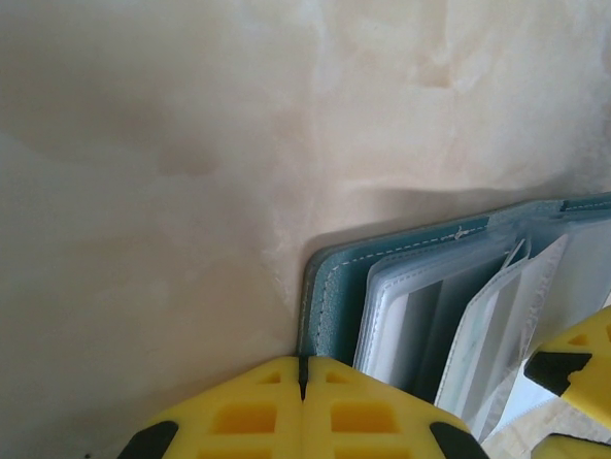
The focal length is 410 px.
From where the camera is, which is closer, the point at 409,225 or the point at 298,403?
the point at 298,403

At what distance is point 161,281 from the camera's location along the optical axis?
0.066 meters

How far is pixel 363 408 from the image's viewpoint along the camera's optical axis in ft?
0.233

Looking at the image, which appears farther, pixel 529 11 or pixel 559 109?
pixel 559 109

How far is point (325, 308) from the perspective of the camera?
0.088m

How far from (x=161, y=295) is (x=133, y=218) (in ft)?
0.049

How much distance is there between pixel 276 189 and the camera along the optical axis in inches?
2.87

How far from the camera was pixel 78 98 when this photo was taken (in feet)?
0.164

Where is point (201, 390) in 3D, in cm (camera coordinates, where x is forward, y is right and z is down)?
(8.0, -2.1, 3.2)

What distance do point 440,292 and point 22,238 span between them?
0.290ft

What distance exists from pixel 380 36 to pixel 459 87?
28 millimetres

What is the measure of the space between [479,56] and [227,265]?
0.073m

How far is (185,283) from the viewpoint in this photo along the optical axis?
0.069m

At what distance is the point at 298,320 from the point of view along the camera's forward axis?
89 millimetres

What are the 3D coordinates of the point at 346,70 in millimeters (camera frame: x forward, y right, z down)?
(72, 7, -28)

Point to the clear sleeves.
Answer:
[410, 309]

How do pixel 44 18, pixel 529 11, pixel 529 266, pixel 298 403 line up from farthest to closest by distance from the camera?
pixel 529 266
pixel 529 11
pixel 298 403
pixel 44 18

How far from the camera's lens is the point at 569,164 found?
141mm
